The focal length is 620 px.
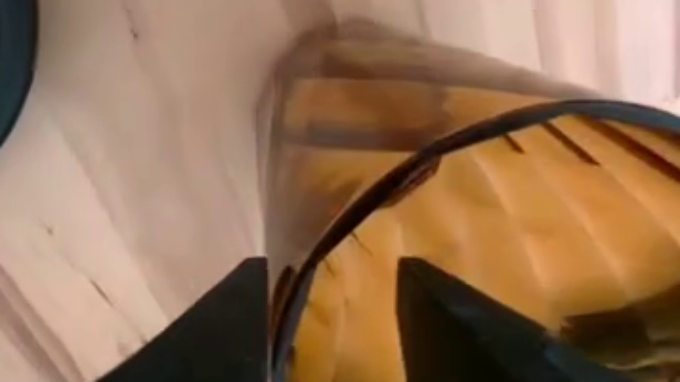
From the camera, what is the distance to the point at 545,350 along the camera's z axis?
0.236 feet

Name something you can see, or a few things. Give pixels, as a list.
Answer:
- amber cup (514,266)

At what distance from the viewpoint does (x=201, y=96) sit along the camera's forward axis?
18.4 cm

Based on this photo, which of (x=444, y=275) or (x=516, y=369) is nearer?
(x=516, y=369)

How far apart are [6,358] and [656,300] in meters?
0.197

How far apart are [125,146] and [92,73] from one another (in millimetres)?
24

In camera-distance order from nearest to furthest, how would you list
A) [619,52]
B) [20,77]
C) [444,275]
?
[444,275], [20,77], [619,52]

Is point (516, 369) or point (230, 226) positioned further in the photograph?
point (230, 226)

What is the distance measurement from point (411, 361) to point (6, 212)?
14.4 cm

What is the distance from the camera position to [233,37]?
0.587ft

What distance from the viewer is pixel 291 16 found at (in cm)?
18.1

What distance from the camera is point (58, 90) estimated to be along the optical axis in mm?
172

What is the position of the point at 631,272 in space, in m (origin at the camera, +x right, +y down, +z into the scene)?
(0.053, 0.015, 0.119)

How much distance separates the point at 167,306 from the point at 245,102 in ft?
0.257

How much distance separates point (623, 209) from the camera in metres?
0.119

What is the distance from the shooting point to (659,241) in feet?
0.382

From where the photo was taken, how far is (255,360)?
0.085 metres

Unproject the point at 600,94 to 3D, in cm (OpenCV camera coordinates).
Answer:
(8.9, -3.3, 22.0)
